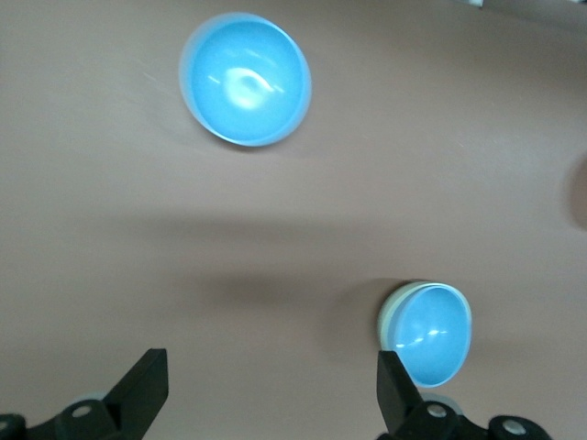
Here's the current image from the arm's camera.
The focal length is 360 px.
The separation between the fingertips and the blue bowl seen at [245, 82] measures 0.359 meters.
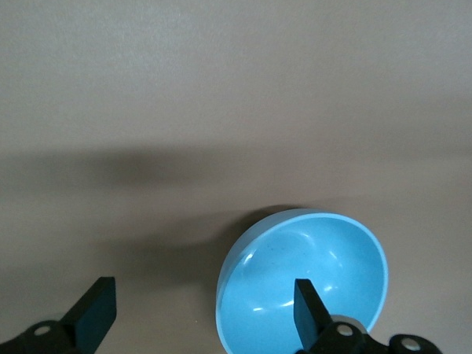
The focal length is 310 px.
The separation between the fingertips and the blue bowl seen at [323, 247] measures 0.126 meters.
